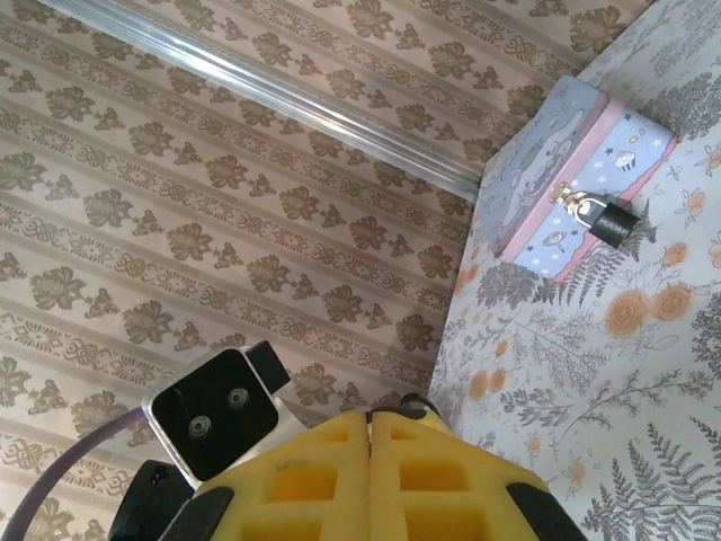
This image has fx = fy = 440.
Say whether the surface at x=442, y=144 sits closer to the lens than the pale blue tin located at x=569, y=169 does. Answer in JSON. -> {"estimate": false}
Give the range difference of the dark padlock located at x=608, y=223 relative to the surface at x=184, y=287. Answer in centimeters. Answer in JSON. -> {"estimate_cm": -30}
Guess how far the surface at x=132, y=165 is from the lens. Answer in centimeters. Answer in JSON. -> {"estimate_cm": 72}
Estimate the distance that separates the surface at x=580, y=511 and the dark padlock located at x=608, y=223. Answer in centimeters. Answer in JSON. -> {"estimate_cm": 23}
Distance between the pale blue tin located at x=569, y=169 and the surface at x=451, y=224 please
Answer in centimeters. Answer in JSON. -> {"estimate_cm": 47}
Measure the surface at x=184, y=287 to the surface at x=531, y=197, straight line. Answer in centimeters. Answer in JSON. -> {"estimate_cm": 52}
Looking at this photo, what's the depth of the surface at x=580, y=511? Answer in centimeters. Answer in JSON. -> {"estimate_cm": 32}
